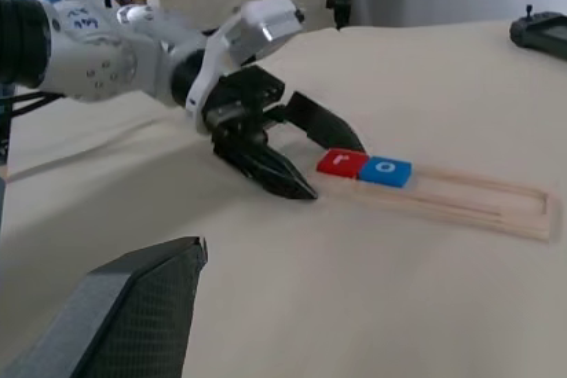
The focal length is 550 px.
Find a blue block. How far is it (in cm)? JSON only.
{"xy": [387, 172], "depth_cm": 39.8}
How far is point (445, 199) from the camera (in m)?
0.384
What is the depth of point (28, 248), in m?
0.318
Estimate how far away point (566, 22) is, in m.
0.766
